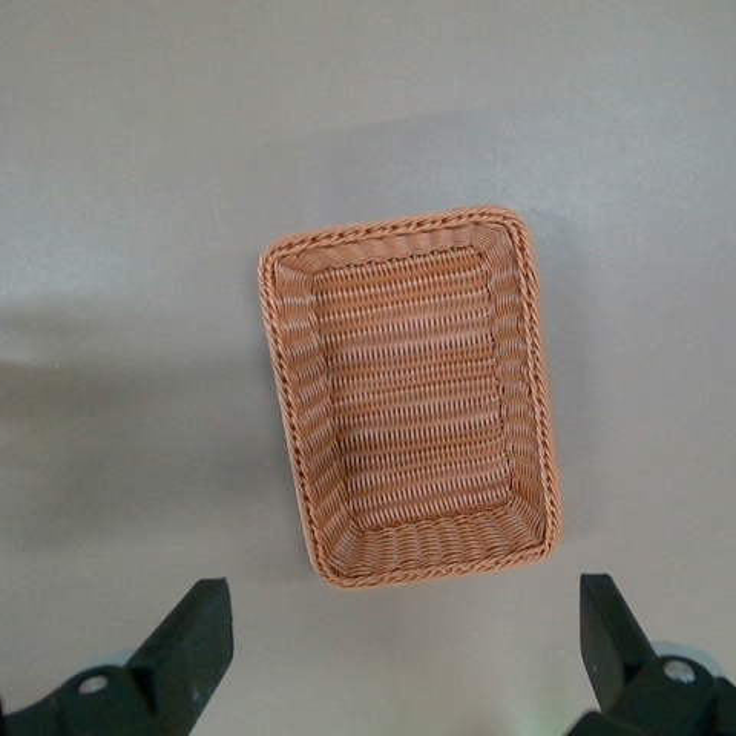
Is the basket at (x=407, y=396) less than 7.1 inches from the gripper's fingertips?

no

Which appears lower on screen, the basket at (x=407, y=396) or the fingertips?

the fingertips

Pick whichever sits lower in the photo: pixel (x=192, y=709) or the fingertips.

pixel (x=192, y=709)

